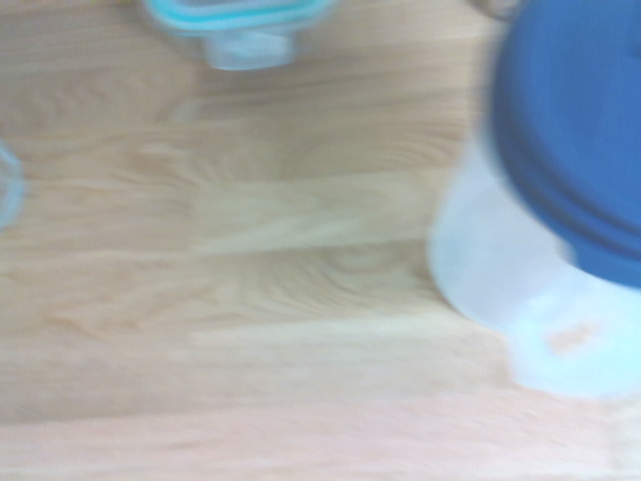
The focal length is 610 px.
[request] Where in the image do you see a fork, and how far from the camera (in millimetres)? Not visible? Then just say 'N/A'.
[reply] N/A
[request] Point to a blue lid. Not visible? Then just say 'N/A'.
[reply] (573, 140)
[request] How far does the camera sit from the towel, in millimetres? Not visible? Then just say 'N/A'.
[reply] N/A
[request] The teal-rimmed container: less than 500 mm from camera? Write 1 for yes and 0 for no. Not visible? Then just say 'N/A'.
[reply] 1
